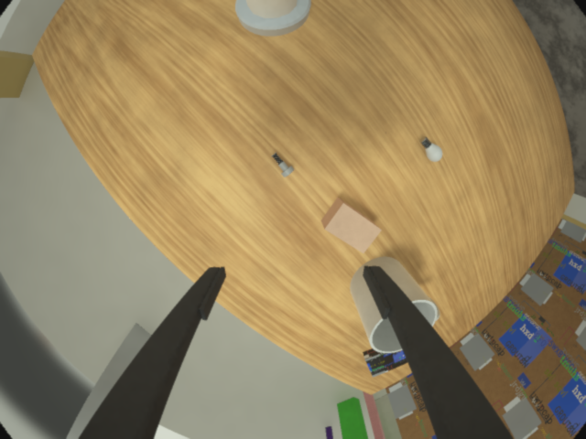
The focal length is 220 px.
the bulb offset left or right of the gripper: 17 cm right
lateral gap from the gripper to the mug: 9 cm right
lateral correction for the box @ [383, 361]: right
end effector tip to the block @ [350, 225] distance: 15 cm
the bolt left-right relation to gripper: left
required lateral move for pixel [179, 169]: left
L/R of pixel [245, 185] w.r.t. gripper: left
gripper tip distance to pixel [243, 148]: 18 cm
